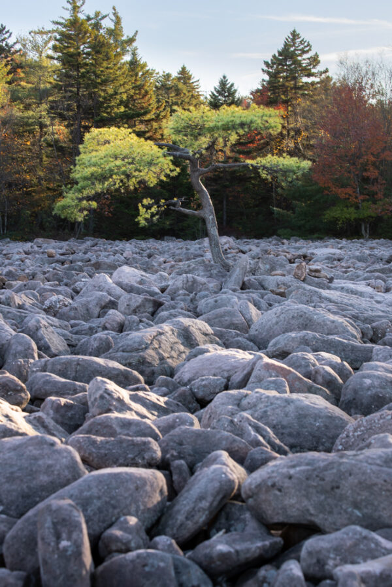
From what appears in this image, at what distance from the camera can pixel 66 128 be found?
28.9m

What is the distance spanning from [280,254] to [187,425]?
34.4 ft

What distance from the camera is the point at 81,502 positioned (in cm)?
160

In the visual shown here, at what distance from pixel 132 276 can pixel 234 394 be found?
18.4 ft

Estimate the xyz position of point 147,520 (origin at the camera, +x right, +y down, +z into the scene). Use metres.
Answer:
(-0.16, 0.76, 1.69)

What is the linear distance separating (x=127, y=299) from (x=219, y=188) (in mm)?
23965

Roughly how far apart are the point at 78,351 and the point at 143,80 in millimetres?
29939

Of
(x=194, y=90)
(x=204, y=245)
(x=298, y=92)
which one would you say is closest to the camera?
(x=204, y=245)

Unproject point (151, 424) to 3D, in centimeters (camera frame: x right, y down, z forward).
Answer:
(-21, 63, 242)

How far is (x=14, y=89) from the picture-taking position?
105ft

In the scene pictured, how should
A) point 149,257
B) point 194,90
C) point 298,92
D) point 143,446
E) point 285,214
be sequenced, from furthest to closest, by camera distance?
point 194,90 > point 298,92 > point 285,214 > point 149,257 > point 143,446

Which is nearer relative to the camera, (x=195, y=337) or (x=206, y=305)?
(x=195, y=337)

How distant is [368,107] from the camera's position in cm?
2512

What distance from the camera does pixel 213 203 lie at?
3039cm

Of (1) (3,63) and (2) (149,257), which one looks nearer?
(2) (149,257)

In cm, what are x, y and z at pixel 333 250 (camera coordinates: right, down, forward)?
(406, -128, 1495)

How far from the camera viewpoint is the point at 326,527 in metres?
1.59

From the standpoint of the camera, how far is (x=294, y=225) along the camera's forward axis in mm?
25828

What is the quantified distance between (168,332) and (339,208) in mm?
21217

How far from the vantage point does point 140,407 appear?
2770 mm

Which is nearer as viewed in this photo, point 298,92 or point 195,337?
point 195,337

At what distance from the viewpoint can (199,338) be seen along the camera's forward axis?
4582mm

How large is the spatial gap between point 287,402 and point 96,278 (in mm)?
4972
